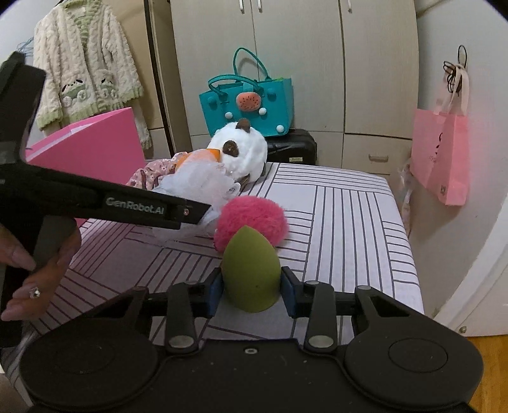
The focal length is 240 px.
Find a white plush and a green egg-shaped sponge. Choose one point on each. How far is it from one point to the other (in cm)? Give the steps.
White plush: pixel (249, 162), depth ≈ 25.8 cm
Green egg-shaped sponge: pixel (251, 264), depth ≈ 12.6 cm
Difference across the image ≈ 8.7 cm
Depth difference = 25.8 - 12.6 = 13.2 cm
Total distance = sqrt(difference across the image^2 + depth difference^2) = sqrt(8.7^2 + 13.2^2) = 15.8 cm
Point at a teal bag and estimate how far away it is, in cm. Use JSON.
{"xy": [265, 102], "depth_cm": 73.6}
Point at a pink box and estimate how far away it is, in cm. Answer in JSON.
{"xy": [101, 146], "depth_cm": 26.5}
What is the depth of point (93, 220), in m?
0.258
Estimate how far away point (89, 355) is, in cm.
4.2
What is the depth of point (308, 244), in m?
0.198
